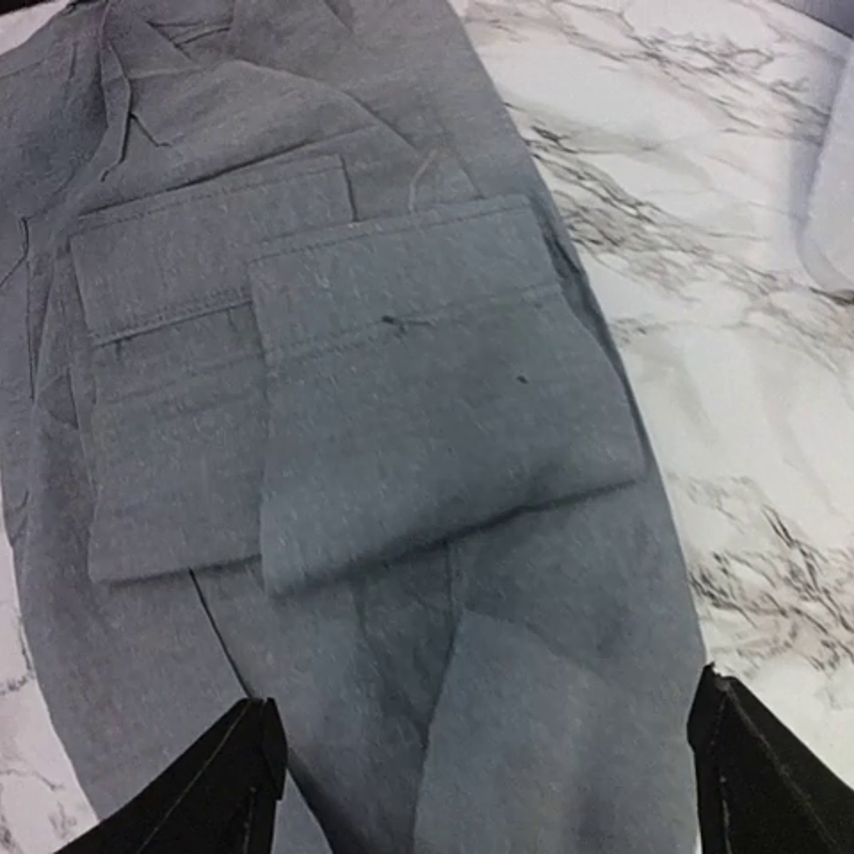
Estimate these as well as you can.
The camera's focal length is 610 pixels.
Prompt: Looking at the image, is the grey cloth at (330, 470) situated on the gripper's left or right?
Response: left

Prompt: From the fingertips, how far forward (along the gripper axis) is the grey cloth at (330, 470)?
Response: about 4.3 in

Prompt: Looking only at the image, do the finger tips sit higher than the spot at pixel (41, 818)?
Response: yes

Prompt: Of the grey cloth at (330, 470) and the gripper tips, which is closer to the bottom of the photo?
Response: the gripper tips

